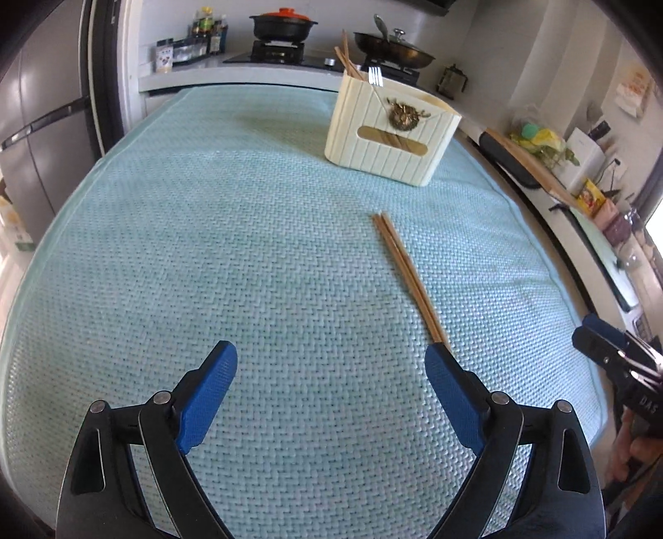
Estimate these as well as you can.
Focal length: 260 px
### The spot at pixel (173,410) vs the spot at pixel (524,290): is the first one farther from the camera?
no

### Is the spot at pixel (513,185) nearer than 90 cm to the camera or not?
yes

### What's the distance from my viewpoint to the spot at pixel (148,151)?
Roughly 27.4 cm from the viewpoint.

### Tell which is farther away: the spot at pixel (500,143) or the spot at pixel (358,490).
The spot at pixel (500,143) is the farther one.

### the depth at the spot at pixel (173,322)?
Around 15.6 cm.

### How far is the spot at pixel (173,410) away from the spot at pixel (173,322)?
~11.3 cm

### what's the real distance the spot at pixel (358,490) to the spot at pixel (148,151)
Around 45.1 cm.

